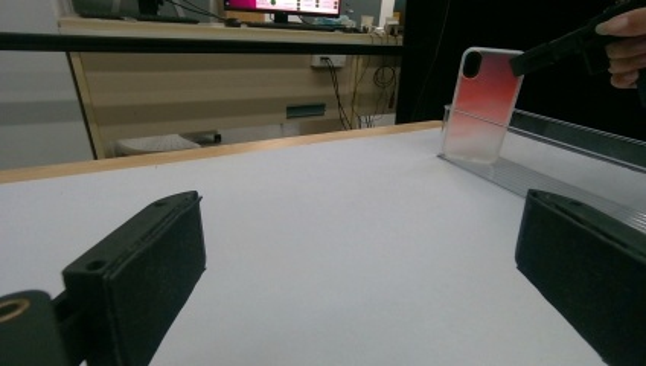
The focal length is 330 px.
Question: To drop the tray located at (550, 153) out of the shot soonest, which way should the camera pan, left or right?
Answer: Left

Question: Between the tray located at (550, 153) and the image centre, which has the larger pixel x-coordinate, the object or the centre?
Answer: The object

